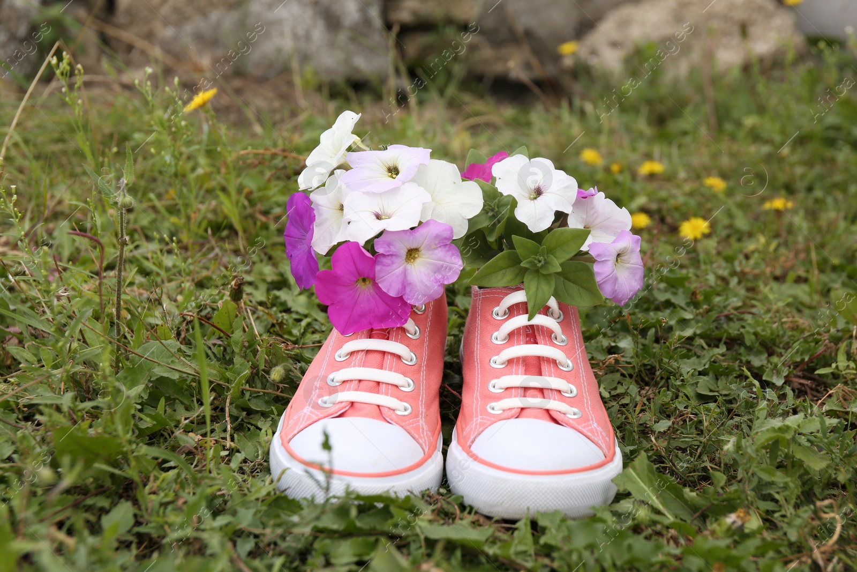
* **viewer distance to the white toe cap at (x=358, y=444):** 0.423 metres
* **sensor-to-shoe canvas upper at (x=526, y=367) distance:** 0.478 metres
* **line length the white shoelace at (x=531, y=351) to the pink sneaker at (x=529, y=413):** 0.040 metres
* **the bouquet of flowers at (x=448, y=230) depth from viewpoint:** 0.460 metres
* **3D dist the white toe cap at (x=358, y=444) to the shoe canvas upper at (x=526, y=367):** 0.116 metres
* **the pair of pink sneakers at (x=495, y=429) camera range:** 0.445 metres
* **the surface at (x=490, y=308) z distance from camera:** 0.504 metres
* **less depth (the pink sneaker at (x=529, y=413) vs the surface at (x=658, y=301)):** The pink sneaker at (x=529, y=413)
